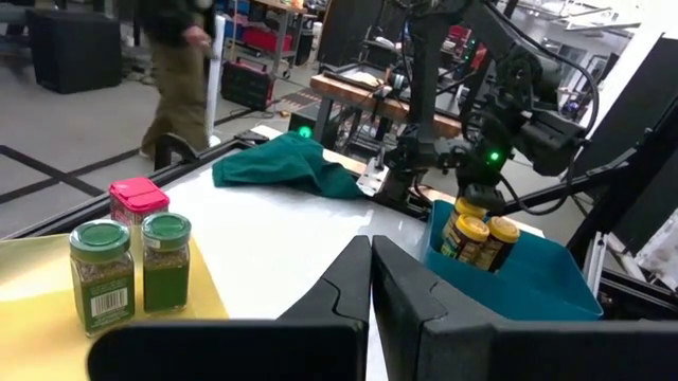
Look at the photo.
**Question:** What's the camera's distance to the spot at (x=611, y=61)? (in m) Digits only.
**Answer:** 3.97

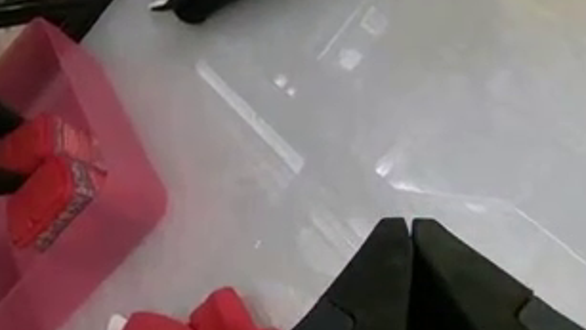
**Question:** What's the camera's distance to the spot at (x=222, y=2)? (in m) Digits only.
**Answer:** 0.55

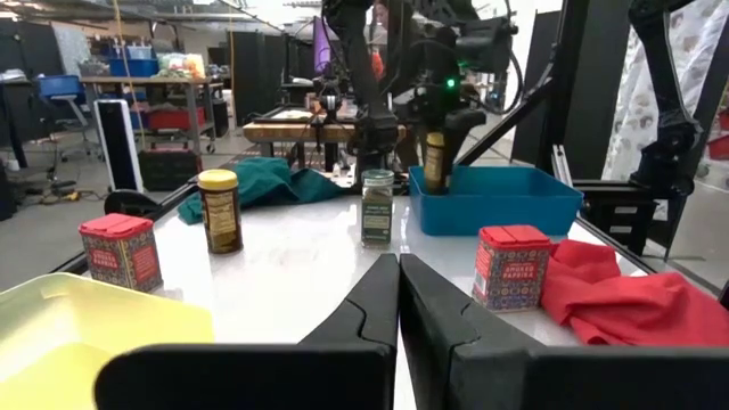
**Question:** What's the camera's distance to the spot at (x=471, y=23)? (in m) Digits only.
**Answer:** 0.53

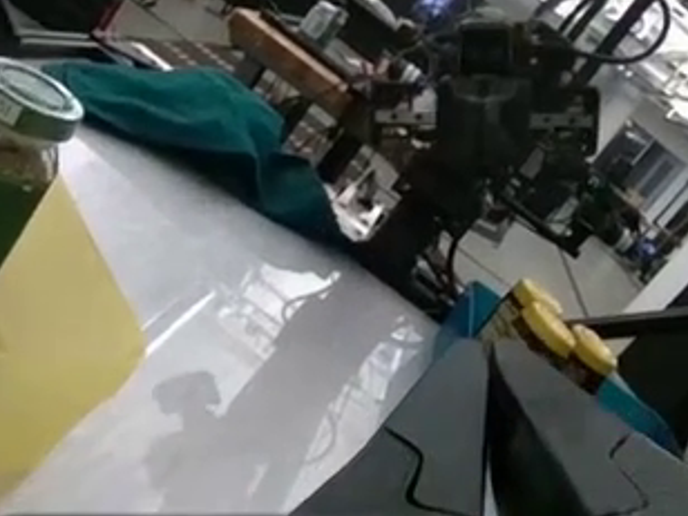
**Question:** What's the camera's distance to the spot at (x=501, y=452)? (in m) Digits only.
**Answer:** 0.09

